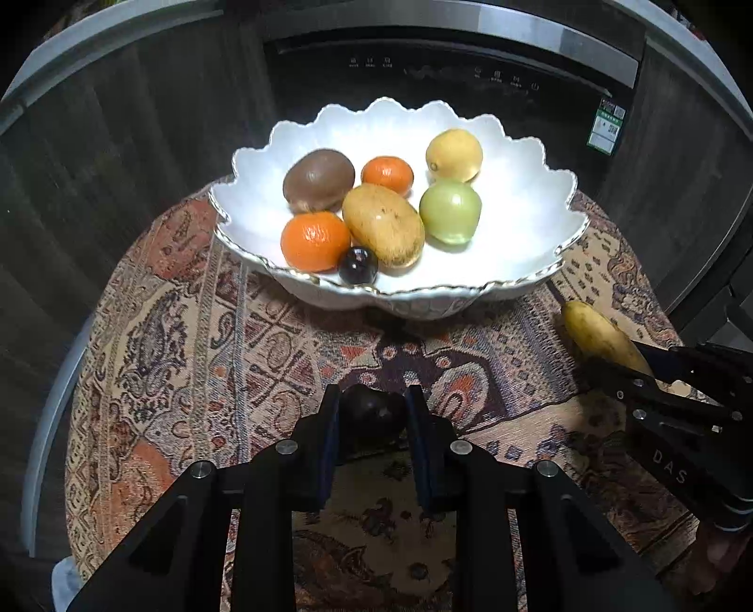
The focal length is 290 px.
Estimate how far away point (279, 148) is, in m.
0.235
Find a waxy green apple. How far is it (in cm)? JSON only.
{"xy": [450, 212], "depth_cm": 18.4}
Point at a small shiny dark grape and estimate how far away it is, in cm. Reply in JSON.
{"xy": [358, 265], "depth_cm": 17.3}
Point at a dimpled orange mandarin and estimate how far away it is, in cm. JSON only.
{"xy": [315, 241], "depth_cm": 17.5}
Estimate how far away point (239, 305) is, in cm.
20.0
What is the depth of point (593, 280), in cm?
19.8
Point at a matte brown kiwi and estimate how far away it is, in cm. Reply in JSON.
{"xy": [319, 179], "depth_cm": 20.9}
